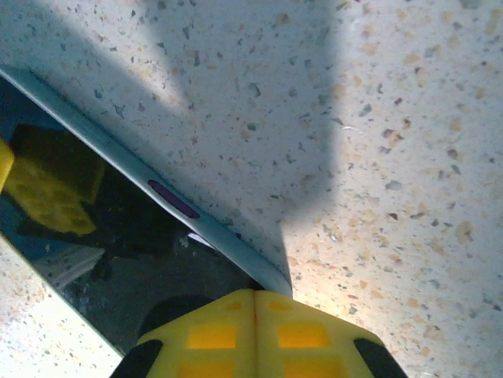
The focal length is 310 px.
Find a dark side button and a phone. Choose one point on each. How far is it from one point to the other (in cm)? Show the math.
Dark side button: pixel (174, 200), depth ≈ 10.4 cm
Phone: pixel (117, 260), depth ≈ 12.1 cm
Gap across the image ≈ 3.6 cm
Depth gap = 12.1 - 10.4 = 1.7 cm
Total distance = sqrt(gap across the image^2 + depth gap^2) = sqrt(3.6^2 + 1.7^2) = 4.0 cm
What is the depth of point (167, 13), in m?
0.10
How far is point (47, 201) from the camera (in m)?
0.13
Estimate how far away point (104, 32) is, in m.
0.11
